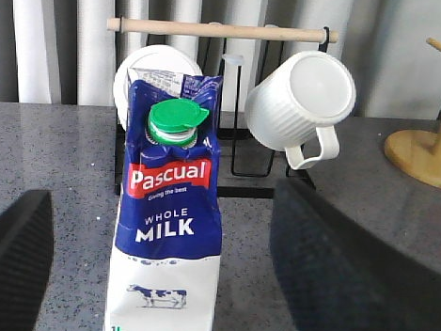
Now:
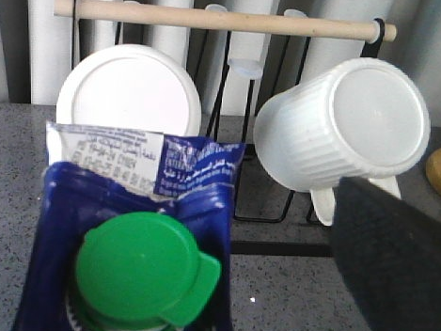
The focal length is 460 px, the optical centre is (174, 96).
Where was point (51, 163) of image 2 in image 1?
[132, 82]
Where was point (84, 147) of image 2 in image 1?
[146, 76]
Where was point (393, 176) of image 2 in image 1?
[332, 126]
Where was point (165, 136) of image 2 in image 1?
[184, 75]
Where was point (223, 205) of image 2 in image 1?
[211, 97]
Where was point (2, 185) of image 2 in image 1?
[66, 156]
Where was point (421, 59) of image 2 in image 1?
[381, 63]
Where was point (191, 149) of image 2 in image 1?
[197, 80]
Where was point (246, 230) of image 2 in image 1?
[242, 182]
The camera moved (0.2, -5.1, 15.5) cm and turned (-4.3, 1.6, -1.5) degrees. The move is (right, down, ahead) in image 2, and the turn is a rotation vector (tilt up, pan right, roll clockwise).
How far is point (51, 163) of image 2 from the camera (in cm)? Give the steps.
Same point in image 1: (132, 82)
Lens distortion: small
Corrected for the turn = (132, 82) rotated by (4.3, -1.6, 1.5) degrees = (120, 46)
Parallax in y = 46 − 163 = -117 px
Pixels from centre = 46 − 96 = -50 px
Depth = (focal length × move down − pixels from centre × move ahead) ÷ parallax = (460 × (-5.1) − (-50) × 15.5) ÷ (-117) = (-2346 − (-775)) ÷ (-117) = -1571 ÷ (-117) = 13.4 cm
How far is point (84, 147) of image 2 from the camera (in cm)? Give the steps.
Same point in image 1: (146, 76)
Lens distortion: small
Corrected for the turn = (146, 76) rotated by (4.3, -1.6, 1.5) degrees = (134, 40)
Parallax in y = 40 − 147 = -107 px
Pixels from centre = 40 − 96 = -56 px
Depth = (focal length × move down − pixels from centre × move ahead) ÷ parallax = (460 × (-5.1) − (-56) × 15.5) ÷ (-107) = (-2346 − (-868)) ÷ (-107) = -1478 ÷ (-107) = 13.8 cm
